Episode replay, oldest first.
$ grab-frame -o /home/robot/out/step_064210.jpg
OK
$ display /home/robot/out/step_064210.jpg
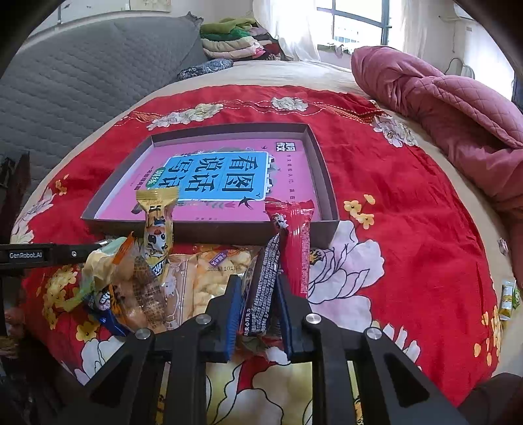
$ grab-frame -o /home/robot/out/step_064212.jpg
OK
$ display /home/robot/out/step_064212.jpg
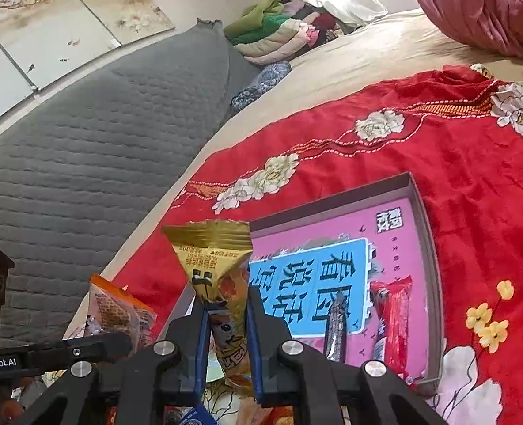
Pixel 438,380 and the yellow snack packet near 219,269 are 15 cm apart.
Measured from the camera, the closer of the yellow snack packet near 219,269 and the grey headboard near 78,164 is the yellow snack packet.
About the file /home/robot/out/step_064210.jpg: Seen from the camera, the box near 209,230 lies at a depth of 18 cm.
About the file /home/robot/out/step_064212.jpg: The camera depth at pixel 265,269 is 34 cm.
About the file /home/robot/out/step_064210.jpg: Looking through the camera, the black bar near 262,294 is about 11 cm away.
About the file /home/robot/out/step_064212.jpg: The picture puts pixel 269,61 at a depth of 169 cm.
